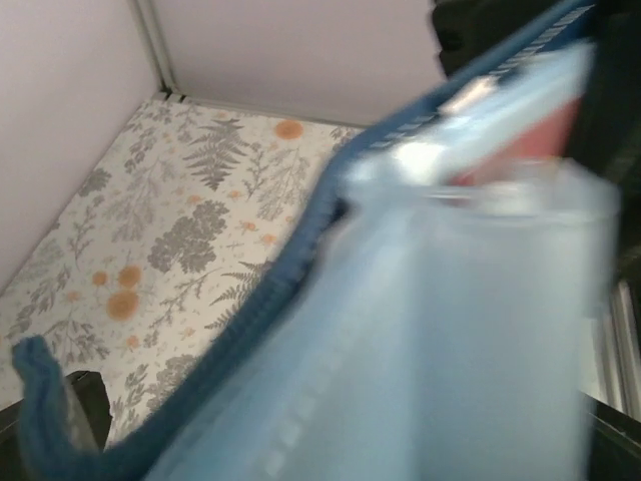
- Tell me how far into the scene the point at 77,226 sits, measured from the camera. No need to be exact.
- 587 mm
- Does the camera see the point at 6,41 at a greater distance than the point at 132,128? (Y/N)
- N
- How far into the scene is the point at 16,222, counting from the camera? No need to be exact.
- 536 mm
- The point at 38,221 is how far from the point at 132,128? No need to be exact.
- 219 mm
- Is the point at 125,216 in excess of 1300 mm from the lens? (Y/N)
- N
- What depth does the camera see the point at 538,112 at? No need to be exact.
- 79 mm
